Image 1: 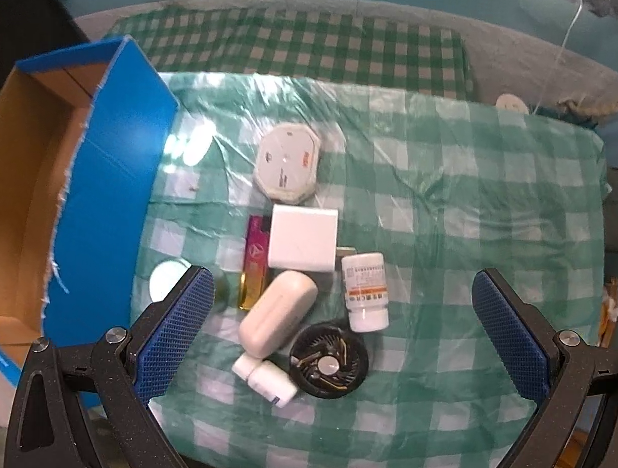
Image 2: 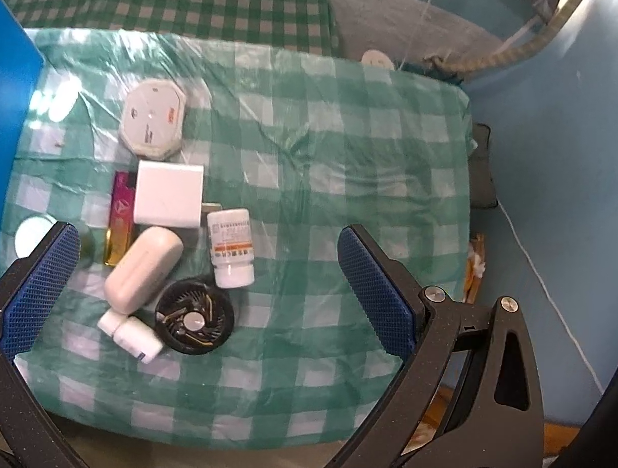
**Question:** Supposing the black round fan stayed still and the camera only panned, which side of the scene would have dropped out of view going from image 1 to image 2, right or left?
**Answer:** left

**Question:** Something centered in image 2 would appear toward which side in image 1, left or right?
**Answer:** right

